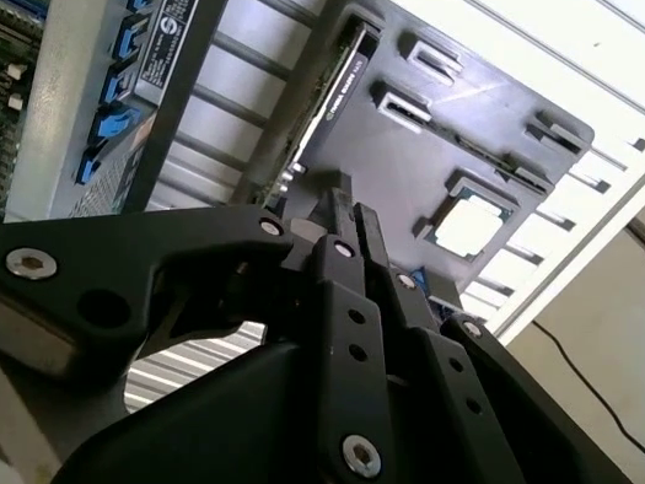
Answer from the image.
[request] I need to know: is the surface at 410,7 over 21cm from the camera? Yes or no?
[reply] yes
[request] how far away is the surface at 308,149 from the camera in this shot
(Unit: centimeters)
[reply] Its depth is about 28.4cm.
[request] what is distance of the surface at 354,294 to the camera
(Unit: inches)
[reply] The camera is 3.9in from the surface at 354,294.
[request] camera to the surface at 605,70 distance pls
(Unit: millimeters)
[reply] It's 334mm away.
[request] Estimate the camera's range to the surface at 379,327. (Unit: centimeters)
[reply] Approximately 9.2cm.
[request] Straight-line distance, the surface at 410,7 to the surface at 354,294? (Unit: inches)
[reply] About 10.8in, straight-line.
